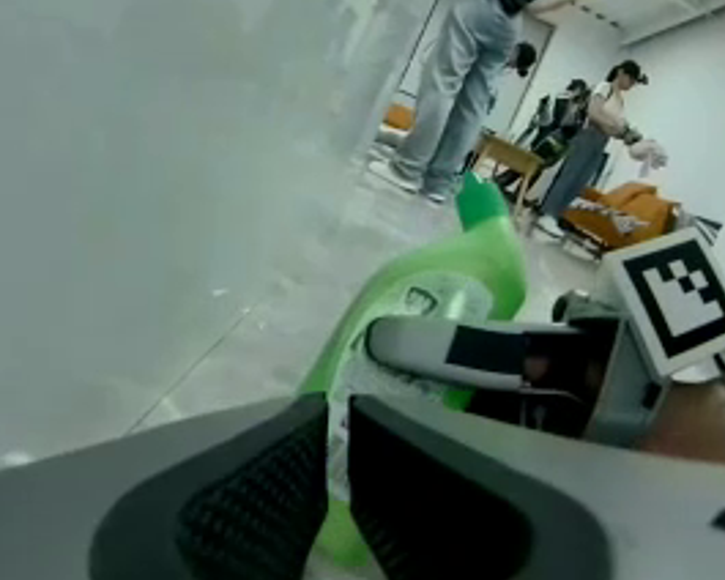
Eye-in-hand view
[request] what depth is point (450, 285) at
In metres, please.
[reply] 0.224
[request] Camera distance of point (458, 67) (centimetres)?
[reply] 164.7
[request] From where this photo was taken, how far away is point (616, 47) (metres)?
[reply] 4.286
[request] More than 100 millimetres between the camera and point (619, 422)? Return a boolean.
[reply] True
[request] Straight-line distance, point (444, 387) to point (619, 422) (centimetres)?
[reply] 8.7
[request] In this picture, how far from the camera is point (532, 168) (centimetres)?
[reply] 253.6
